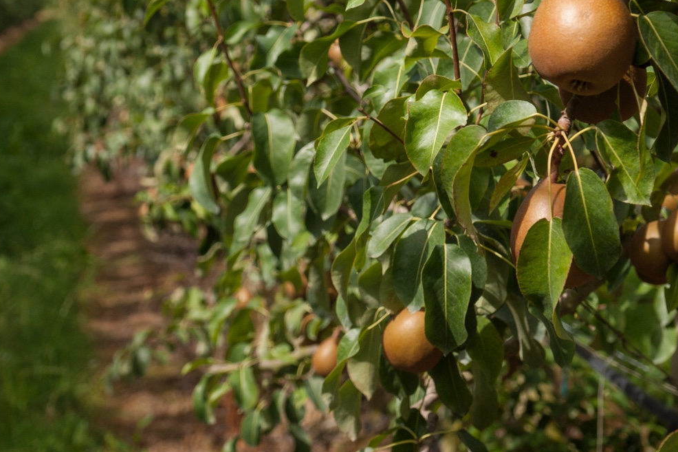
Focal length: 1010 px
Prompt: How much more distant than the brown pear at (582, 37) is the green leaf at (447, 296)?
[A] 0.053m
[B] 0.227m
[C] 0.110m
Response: [C] 0.110m

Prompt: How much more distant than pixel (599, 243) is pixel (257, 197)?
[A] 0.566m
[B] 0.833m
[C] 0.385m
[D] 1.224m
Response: [C] 0.385m

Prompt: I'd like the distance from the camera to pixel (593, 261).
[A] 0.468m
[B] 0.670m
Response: [B] 0.670m

